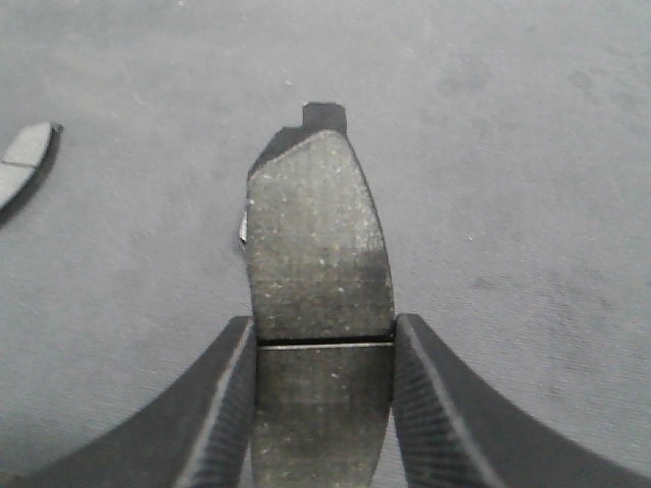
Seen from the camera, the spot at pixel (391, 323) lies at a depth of 12.1 cm.
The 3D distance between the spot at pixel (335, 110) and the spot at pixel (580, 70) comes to 44.5 cm.
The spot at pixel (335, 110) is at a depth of 12.5 cm.
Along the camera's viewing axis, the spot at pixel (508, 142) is 43.1 cm out.
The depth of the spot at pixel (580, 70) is 48.1 cm.
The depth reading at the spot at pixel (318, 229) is 11.7 cm.
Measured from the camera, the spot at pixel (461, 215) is 39.2 cm away.
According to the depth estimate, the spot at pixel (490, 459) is 6.5 cm from the camera.
